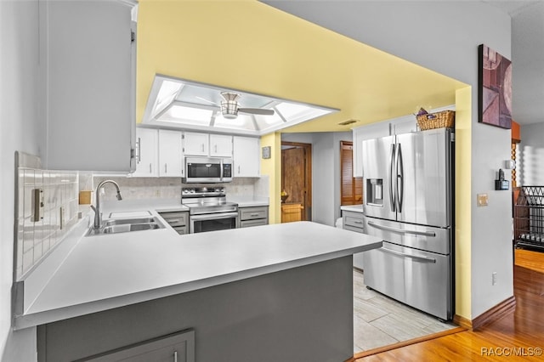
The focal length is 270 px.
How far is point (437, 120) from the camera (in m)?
2.517
